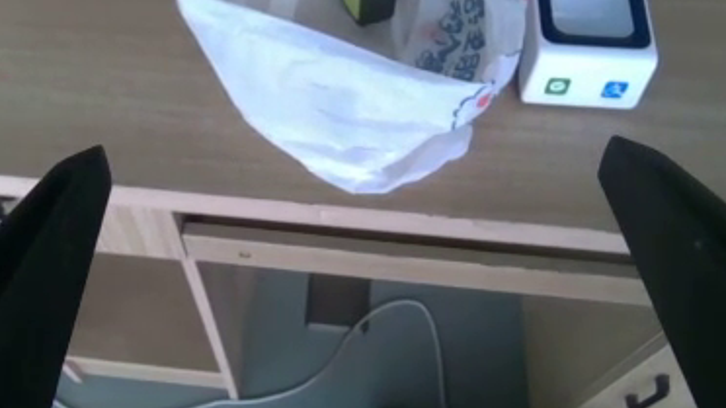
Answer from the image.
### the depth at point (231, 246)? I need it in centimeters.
58.1 centimeters.

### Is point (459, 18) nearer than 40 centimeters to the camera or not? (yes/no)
No.

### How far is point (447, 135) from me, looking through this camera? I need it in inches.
18.6 inches.

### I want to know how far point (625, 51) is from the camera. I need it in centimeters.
51.6 centimeters.

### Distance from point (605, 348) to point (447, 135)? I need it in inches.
19.8 inches.

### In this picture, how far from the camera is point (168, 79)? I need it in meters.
0.534 meters.

